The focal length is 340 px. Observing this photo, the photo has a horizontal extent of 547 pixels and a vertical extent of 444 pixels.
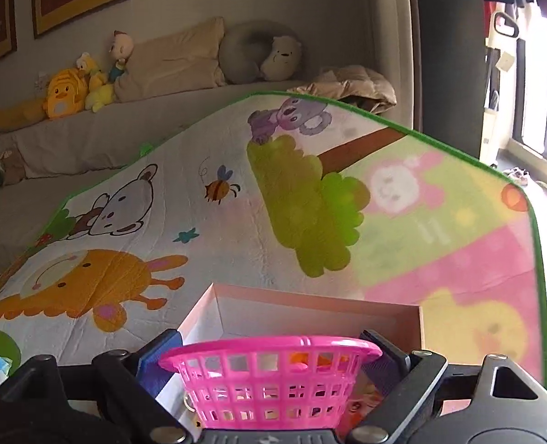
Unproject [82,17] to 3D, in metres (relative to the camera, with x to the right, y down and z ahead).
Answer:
(-0.957, -1.071, 1.318)

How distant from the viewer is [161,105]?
48.34 inches

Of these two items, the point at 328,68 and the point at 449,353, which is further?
the point at 328,68

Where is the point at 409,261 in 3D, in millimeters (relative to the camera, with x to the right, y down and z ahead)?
(163, 45, 388)

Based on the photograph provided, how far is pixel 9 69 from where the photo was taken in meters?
1.51

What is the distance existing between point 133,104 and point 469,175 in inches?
48.98

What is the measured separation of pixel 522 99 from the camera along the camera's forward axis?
8.860 feet

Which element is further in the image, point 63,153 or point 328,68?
point 63,153

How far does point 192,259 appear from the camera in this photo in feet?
1.66

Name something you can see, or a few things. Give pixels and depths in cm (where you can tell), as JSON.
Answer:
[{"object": "shallow pale cardboard box", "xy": [310, 308], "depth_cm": 30.1}, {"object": "small pink plastic lattice basket", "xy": [269, 384]}, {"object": "padded play mat", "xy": [425, 228], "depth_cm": 40.1}, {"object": "beige sofa", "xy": [89, 140], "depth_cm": 135.0}]

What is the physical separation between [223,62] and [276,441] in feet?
4.36

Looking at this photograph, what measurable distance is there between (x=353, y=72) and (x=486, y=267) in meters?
0.61

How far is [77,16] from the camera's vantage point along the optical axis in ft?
4.32

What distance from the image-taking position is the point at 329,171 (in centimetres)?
50.0

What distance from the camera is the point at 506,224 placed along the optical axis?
13.49 inches

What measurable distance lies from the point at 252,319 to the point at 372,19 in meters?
0.77

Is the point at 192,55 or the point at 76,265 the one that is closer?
the point at 76,265

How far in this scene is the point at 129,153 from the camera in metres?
1.32
